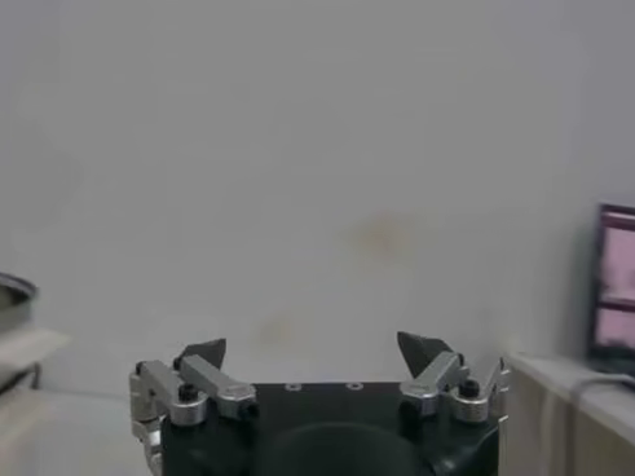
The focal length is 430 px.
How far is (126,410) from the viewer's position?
0.627 metres

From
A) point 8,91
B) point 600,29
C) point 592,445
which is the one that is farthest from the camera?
point 600,29

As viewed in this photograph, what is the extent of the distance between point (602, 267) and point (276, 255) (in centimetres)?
52.6

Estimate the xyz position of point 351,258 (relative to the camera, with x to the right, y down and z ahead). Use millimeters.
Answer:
(53, 33, 698)

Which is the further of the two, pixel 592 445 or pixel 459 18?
pixel 459 18

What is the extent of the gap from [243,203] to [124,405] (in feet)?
1.207

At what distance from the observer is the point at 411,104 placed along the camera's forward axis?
0.699 metres

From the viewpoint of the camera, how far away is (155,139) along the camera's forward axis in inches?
26.23

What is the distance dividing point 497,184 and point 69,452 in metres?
0.734

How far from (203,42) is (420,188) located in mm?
418

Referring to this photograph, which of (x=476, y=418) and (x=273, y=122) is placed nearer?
(x=476, y=418)

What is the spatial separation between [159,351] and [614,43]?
902 millimetres

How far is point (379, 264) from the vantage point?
70.3 centimetres

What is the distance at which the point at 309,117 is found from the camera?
0.685 metres

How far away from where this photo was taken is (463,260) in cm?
71.7

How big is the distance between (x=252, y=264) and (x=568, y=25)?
2.125 ft

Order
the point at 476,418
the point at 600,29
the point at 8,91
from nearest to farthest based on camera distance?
the point at 476,418 < the point at 8,91 < the point at 600,29

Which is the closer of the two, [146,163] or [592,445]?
[592,445]

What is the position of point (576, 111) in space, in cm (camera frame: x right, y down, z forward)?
(42.7, -20.8, 72.7)

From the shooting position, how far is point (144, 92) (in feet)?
2.174

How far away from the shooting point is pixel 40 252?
661 mm

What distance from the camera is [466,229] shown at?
715 millimetres

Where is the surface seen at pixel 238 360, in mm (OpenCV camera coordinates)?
(-129, 199, 685)
